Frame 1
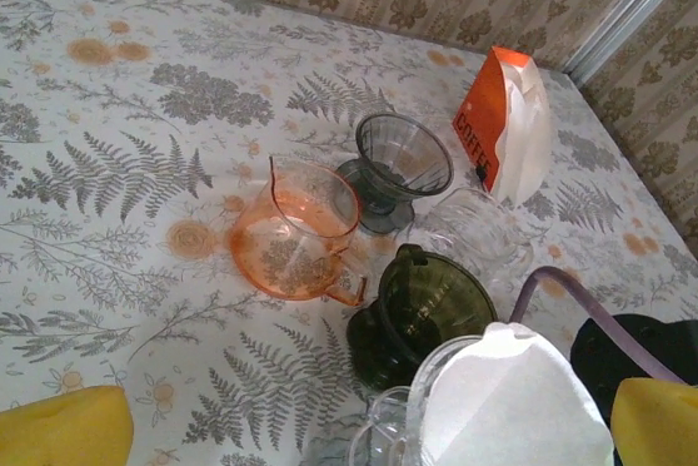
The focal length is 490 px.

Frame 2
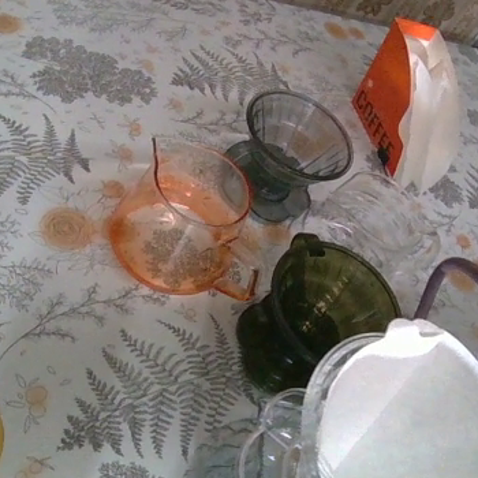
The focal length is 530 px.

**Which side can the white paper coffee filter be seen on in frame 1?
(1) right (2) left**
1

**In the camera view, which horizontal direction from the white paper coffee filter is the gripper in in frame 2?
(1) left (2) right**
1

